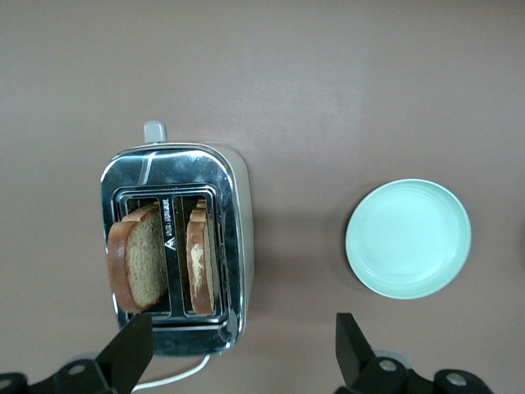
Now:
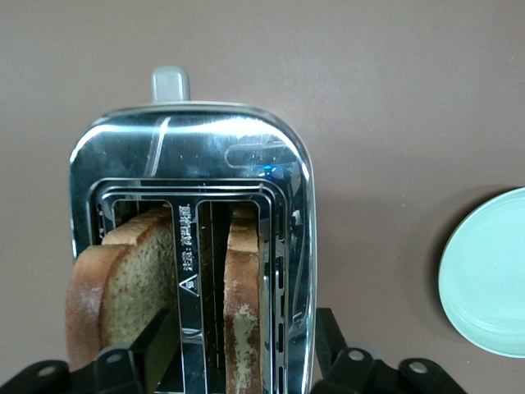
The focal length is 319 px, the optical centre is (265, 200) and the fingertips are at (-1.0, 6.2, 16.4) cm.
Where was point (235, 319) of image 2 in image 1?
[191, 251]
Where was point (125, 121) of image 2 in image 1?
[131, 156]
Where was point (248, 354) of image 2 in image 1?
[199, 268]
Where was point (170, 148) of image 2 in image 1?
[156, 169]
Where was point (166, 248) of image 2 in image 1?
[157, 226]
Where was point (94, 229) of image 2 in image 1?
[115, 216]
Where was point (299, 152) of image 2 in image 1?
[226, 168]
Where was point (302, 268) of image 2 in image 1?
[231, 230]
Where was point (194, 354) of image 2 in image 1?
[175, 285]
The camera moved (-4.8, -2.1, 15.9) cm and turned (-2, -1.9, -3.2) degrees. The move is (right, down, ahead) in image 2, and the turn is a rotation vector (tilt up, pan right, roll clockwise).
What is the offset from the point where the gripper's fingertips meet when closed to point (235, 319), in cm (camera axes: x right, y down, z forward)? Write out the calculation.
Match in image 1: (191, 251)
Lens distortion: small
Corrected for the turn = (191, 251) rotated by (2, 1.9, 3.2) degrees = (200, 235)
Parallax in y = 235 - 319 = -84 px
Pixels from centre = 235 - 200 = 35 px
Depth = (focal length × move down - pixels from centre × move ahead) / parallax = (319 × (-2.1) - 35 × 15.9) / (-84) = (-669.9 - 556.5) / (-84) = -1226.4 / (-84) = 14.6 cm
Right of the camera = (x - centre x) × depth / focal length = (235 - 265) × 14.6 / 319 = -1.4 cm
Down from the camera = (y - centre y) × depth / focal length = (319 - 200) × 14.6 / 319 = 5.4 cm
From the fingertips = (right, down, depth) - fingertips = (-1.4, 5.4, 14.6) - (-1.0, 6.2, 16.4) = (-0.4, -0.8, -1.8) cm
Would closing now pinch that exact spot? yes
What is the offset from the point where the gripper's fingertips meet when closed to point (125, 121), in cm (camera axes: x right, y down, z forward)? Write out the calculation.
Match in image 1: (131, 156)
Lens distortion: small
Corrected for the turn = (131, 156) rotated by (2, 1.9, 3.2) degrees = (145, 138)
Parallax in x = 145 - 125 = 20 px
Pixels from centre = 145 - 265 = -120 px
Depth = (focal length × move right - pixels from centre × move ahead) / parallax = (319 × (-4.8) - (-120) × 15.9) / 20 = (-1531.2 - (-1908)) / 20 = 376.8 / 20 = 18.8 cm
Right of the camera = (x - centre x) × depth / focal length = (125 - 265) × 18.8 / 319 = -8.3 cm
Down from the camera = (y - centre y) × depth / focal length = (121 - 200) × 18.8 / 319 = -4.7 cm
From the fingertips = (right, down, depth) - fingertips = (-8.3, -4.7, 18.8) - (-1.0, 6.2, 16.4) = (-7.3, -10.9, 2.4) cm
Would closing now pinch that exact spot? no
